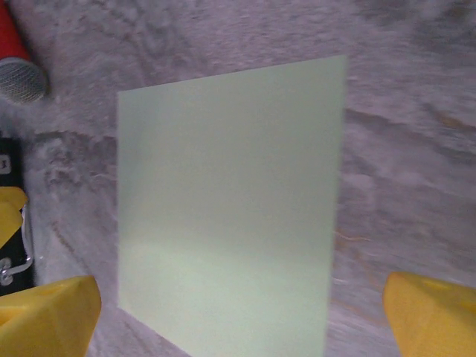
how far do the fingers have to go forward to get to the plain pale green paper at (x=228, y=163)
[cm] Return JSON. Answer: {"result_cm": 9.6}
